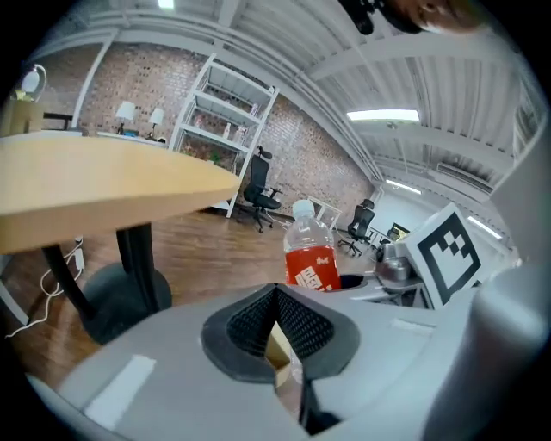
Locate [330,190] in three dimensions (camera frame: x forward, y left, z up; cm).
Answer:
(342.6, -159.1, 83.2)

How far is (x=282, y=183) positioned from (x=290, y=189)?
0.259 metres

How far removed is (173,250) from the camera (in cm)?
88.5

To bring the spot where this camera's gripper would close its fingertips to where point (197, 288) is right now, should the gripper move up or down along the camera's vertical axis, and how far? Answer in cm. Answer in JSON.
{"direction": "down", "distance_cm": 39.7}

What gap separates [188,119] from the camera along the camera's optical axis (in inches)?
55.07

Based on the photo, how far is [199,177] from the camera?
0.659ft

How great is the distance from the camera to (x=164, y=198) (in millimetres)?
93

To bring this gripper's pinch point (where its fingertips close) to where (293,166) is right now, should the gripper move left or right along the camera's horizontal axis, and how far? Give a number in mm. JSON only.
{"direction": "right", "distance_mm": 403}

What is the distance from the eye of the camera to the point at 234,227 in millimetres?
1687

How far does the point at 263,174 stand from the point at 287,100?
156.2 centimetres

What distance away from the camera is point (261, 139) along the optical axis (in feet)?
6.847

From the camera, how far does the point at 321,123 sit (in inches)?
93.32

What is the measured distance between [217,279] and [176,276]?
0.954ft

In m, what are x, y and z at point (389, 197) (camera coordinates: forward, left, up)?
(4.070, -4.592, 0.895)

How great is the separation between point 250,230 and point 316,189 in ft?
7.188

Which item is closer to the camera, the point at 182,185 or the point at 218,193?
the point at 182,185

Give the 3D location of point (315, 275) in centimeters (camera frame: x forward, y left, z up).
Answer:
(12.2, -4.2, -5.6)

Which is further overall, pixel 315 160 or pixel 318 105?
pixel 315 160

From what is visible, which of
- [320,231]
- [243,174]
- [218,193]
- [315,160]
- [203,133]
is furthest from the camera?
[315,160]

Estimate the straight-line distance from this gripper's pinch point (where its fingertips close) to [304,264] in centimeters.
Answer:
3.1

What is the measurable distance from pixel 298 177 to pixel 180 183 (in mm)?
2899

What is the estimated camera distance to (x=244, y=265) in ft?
3.669

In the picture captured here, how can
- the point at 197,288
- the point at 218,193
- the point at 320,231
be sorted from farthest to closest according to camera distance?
the point at 197,288
the point at 218,193
the point at 320,231

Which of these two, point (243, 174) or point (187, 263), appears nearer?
point (187, 263)

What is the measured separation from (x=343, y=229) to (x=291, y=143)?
389.3 centimetres

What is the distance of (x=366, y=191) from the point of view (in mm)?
4388

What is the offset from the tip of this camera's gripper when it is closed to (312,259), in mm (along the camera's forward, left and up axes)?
(18, -32, 12)
